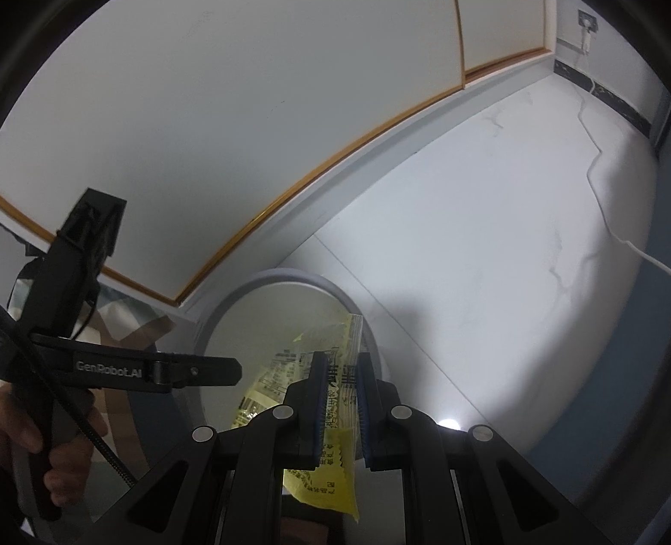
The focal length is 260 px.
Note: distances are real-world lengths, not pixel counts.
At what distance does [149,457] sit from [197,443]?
10.94 inches

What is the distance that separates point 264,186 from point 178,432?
397mm

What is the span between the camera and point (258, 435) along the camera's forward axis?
0.065m

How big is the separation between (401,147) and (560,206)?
0.362m

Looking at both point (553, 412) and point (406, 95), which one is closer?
point (553, 412)

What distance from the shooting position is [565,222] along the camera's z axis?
0.369 meters

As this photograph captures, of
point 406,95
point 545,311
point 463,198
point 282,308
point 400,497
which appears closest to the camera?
point 282,308

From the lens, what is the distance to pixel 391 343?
15.56 inches

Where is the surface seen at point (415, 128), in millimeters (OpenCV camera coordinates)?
(165, -305, 478)

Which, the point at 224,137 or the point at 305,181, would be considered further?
the point at 305,181

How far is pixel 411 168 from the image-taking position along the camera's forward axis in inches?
20.65

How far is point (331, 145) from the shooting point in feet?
1.305

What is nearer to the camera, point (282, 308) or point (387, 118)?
point (282, 308)

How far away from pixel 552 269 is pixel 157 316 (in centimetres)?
71.0

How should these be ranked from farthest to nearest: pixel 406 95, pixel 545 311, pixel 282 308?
pixel 406 95
pixel 545 311
pixel 282 308

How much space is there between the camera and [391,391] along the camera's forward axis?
3.54 inches

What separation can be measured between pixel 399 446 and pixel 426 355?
13.24 inches

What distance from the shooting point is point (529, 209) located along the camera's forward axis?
405 mm

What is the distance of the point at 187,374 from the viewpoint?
0.111 m

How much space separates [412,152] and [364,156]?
0.149 meters

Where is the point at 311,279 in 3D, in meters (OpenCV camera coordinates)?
(-0.021, 0.006, 0.227)

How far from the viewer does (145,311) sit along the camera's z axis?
0.377 meters

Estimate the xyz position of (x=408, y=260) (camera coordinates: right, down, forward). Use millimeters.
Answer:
(125, -22, 443)
